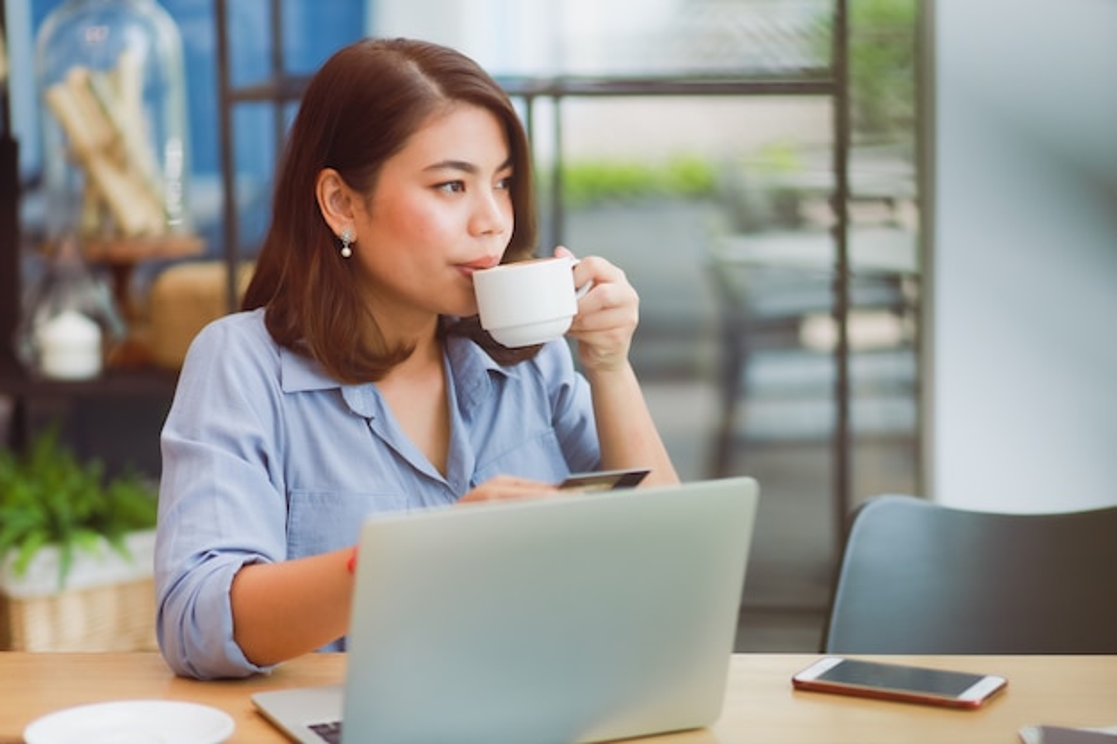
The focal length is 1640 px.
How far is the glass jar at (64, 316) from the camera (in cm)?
330.3
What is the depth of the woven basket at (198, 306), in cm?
329.5
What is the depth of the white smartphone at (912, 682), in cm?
139.7
